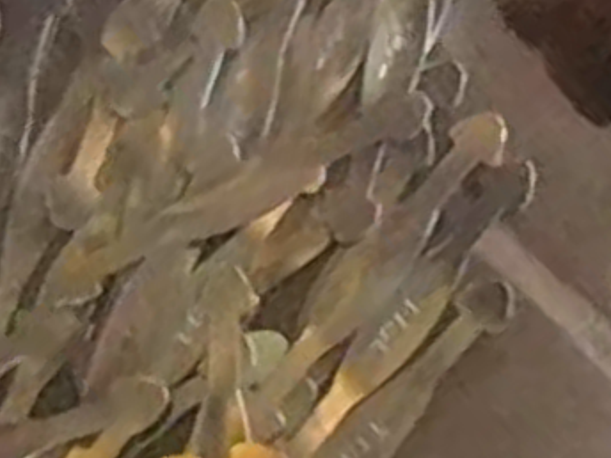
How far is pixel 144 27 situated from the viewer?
1.451ft

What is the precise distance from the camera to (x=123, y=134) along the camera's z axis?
43.6 cm

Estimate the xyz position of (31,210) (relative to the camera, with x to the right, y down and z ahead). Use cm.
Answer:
(-9.7, -0.7, 43.0)

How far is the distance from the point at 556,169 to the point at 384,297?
3.13 inches

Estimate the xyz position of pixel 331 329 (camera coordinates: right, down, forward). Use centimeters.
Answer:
(0.9, 3.5, 42.9)

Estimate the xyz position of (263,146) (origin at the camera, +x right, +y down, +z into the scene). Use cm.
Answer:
(-1.5, -2.9, 43.8)

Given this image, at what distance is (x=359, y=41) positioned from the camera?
0.452 m

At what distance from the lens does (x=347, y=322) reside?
0.431 meters

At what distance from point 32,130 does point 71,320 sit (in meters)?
0.070

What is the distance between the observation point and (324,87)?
1.463 ft

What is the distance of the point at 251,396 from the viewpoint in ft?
1.369

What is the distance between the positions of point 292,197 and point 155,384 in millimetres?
81

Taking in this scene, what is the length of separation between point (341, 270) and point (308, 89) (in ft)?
0.219

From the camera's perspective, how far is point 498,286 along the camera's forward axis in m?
0.437

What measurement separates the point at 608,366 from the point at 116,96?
0.195 m

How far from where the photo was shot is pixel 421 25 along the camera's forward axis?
0.454m

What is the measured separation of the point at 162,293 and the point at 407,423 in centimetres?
9.4

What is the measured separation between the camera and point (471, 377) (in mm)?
429
